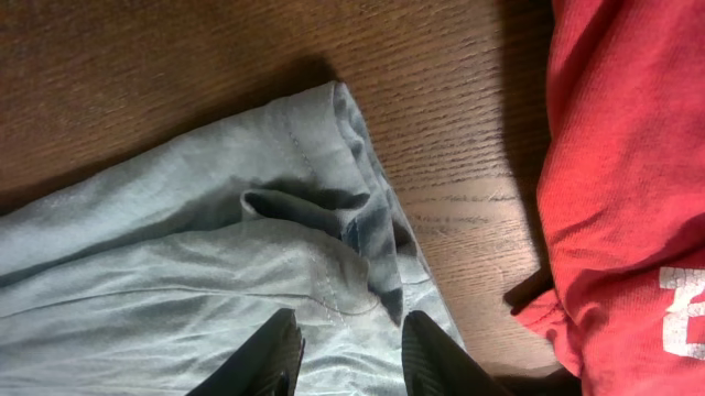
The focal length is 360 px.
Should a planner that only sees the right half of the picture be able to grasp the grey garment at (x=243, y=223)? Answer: no
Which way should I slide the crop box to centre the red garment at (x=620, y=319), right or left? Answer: right
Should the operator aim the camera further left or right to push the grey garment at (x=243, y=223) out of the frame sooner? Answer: right
